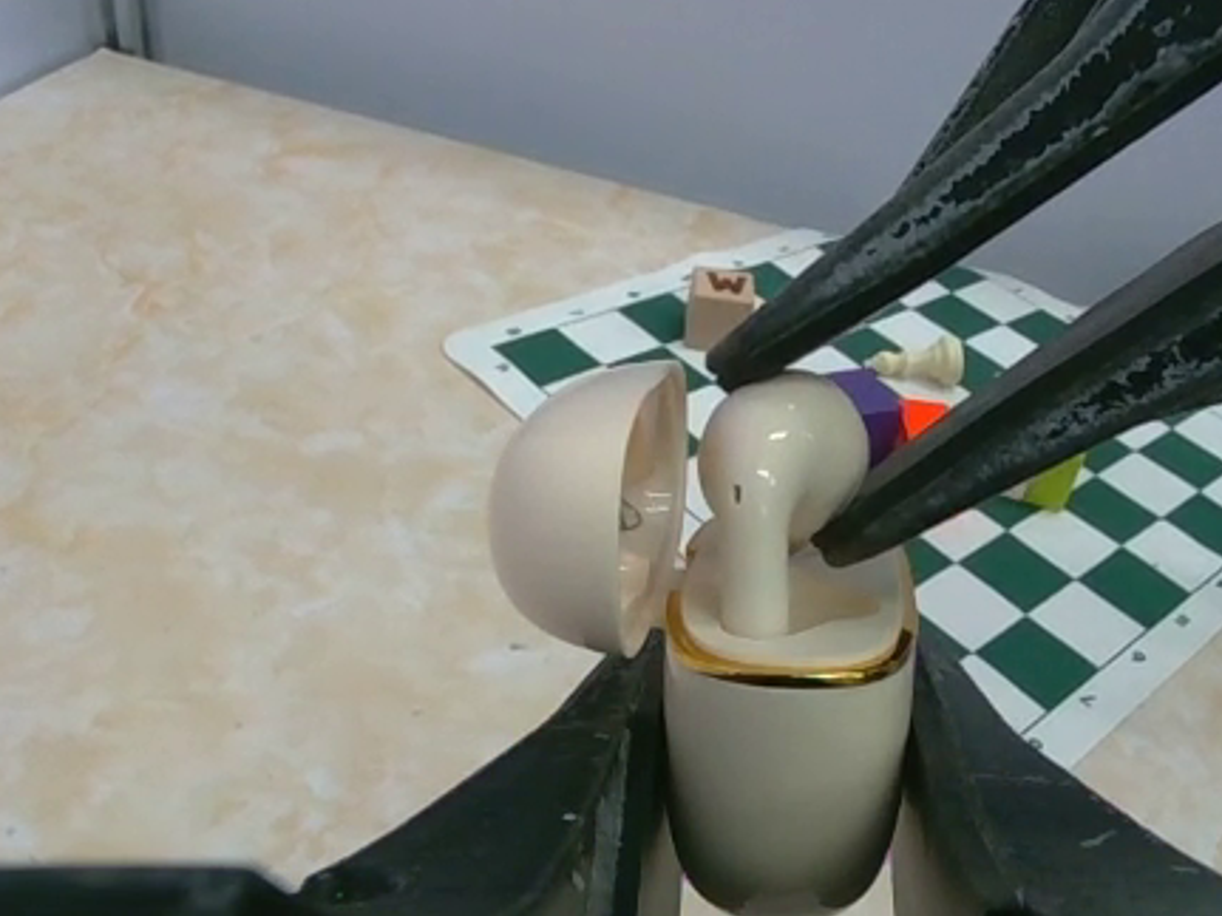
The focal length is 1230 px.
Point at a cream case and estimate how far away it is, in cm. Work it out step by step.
Position in the image: (792, 630)
Edges: (598, 371), (891, 830)
Span in the image = sqrt((891 - 598)**2 + (830 - 371)**2) = 545 px
True span ~ 4.7 cm
Distance = focal length * true span / span in the image = 1230 * 4.7 / 545 = 10.6 cm
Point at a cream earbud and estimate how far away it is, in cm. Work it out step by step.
Position in the image: (783, 458)
Edges: (721, 580), (819, 379)
Span in the image = sqrt((819 - 721)**2 + (580 - 379)**2) = 224 px
True span ~ 2.0 cm
Distance = focal length * true span / span in the image = 1230 * 2.0 / 224 = 11.0 cm
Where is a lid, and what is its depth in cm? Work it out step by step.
Position in the image: (591, 472)
Edges: (573, 642), (598, 373)
Span in the image = sqrt((598 - 573)**2 + (642 - 373)**2) = 270 px
True span ~ 2.3 cm
Distance = focal length * true span / span in the image = 1230 * 2.3 / 270 = 10.5 cm
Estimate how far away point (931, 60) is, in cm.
71.4
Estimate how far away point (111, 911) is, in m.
0.033
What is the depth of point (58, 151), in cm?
63.6
